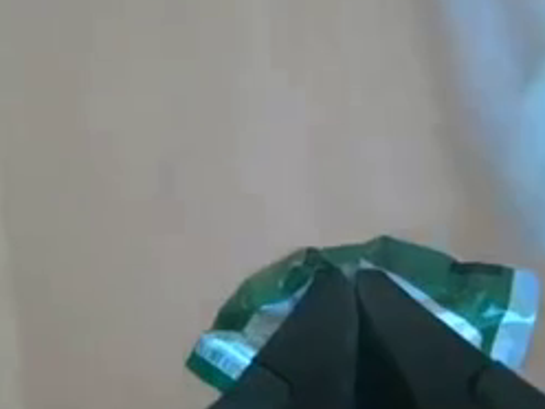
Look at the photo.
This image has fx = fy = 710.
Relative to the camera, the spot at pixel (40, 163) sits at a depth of 22 cm.
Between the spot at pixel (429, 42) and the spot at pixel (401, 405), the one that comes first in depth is the spot at pixel (401, 405).
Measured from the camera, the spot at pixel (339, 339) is 8 cm away.
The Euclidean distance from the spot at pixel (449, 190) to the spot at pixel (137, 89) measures 11 cm.
